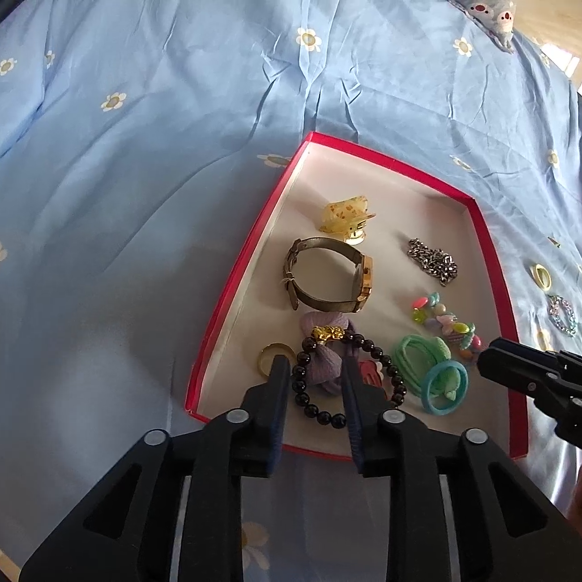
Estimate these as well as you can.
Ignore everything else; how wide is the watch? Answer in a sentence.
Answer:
That'd be about 0.056 metres.
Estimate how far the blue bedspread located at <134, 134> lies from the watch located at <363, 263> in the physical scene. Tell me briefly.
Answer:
Best guess: 0.324 metres.
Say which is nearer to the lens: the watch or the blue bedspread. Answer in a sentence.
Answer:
I'd say the watch.
